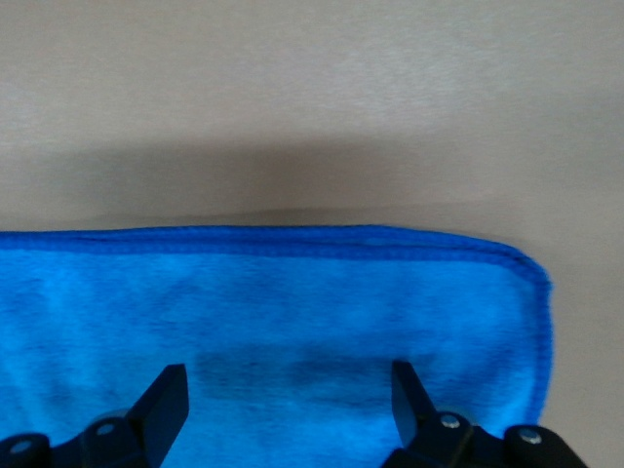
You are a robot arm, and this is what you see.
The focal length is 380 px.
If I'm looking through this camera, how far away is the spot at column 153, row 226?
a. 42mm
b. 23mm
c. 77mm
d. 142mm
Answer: d
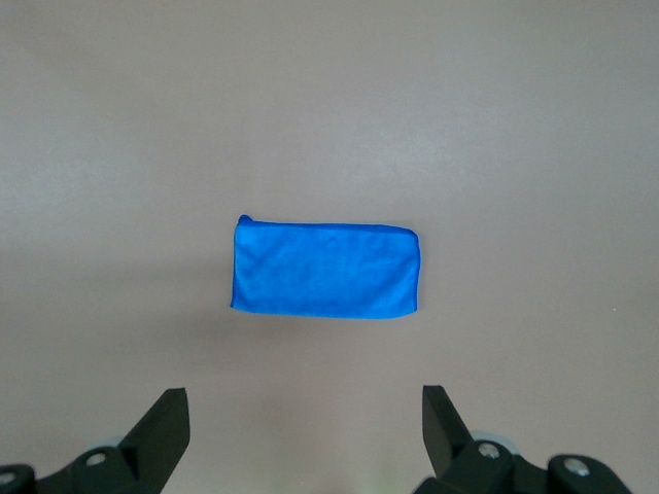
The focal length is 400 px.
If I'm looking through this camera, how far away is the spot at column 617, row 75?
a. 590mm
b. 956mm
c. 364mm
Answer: a
